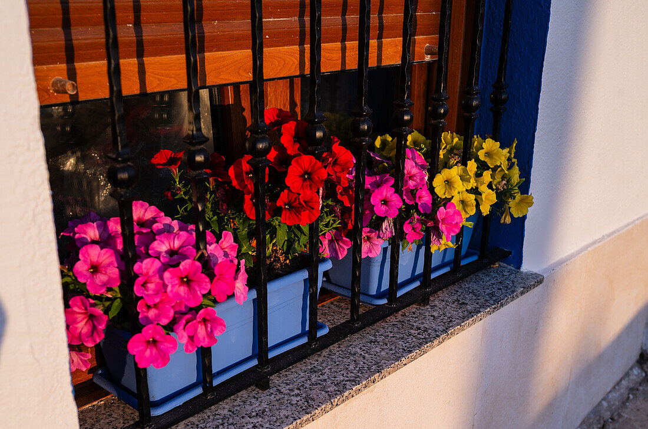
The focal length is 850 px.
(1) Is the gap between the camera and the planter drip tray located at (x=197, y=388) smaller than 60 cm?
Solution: no
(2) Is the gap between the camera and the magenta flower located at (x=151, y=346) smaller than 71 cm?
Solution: no
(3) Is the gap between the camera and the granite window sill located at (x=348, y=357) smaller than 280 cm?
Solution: yes
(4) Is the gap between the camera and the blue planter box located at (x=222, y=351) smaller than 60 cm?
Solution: no
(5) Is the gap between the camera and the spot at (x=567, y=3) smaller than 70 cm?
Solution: no
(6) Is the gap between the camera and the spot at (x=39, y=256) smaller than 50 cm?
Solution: no
